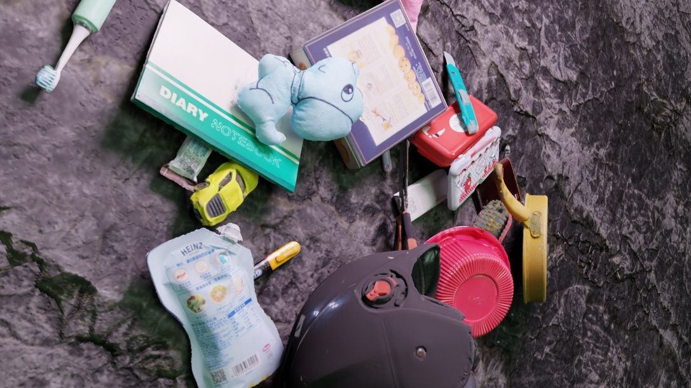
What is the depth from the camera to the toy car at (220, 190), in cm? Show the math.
Edges: (200, 221), (257, 174)
True size parallel to the image plane ≈ 8.4 cm
Apparent size = sqrt((257 - 200)^2 + (221 - 174)^2) = 74 px
Focal length ≈ 580 px
Distance = focal length * true size / apparent size = 580 * 8.4 / 74 = 65.8 cm
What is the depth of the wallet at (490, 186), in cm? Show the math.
Edges: (472, 196), (517, 183)
True size parallel to the image plane ≈ 8.7 cm
Apparent size = sqrt((517 - 472)^2 + (196 - 183)^2) = 47 px
Distance = focal length * true size / apparent size = 580 * 8.7 / 47 = 107.4 cm
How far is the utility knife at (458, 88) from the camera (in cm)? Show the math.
Edges: (446, 51), (473, 133)
True size parallel to the image plane ≈ 14.3 cm
Apparent size = sqrt((473 - 446)^2 + (133 - 51)^2) = 86 px
Distance = focal length * true size / apparent size = 580 * 14.3 / 86 = 96.4 cm
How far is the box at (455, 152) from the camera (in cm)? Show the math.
Edges: (472, 95), (452, 210)
True size parallel to the image plane ≈ 19.2 cm
Apparent size = sqrt((472 - 452)^2 + (210 - 95)^2) = 117 px
Distance = focal length * true size / apparent size = 580 * 19.2 / 117 = 95.2 cm
